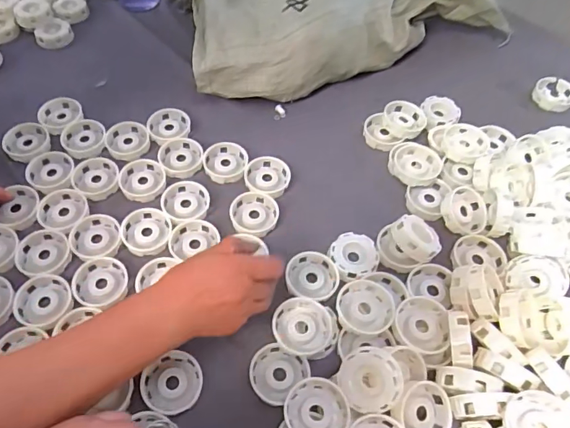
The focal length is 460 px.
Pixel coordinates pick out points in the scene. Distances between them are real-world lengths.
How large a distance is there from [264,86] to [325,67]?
0.310ft

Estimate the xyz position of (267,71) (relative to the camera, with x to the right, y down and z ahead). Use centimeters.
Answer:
(-2.5, -20.4, 65.5)

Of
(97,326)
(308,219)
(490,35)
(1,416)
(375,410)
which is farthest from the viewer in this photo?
(490,35)

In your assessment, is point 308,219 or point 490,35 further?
point 490,35

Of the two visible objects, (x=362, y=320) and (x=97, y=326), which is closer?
(x=97, y=326)

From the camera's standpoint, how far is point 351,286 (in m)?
0.52

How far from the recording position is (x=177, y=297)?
401 mm

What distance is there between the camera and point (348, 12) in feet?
2.17

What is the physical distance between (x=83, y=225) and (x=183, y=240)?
5.05 inches

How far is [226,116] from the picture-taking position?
678 millimetres

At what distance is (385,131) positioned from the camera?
0.67 m

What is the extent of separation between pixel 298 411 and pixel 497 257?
311mm

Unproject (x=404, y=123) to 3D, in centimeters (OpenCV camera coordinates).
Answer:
(17.1, -13.0, 67.0)

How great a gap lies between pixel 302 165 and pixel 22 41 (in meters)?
0.53

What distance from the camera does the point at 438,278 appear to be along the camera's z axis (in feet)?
1.84

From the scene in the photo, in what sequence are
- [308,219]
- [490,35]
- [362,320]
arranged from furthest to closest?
[490,35] → [308,219] → [362,320]

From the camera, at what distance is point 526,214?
60.0 cm

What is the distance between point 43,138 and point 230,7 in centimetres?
34.4

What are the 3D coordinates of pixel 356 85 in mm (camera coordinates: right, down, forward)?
(114, -207, 745)

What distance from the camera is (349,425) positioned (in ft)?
1.44

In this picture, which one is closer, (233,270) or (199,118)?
(233,270)

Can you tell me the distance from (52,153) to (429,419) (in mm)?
559

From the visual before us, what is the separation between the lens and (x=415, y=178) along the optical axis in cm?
61.2
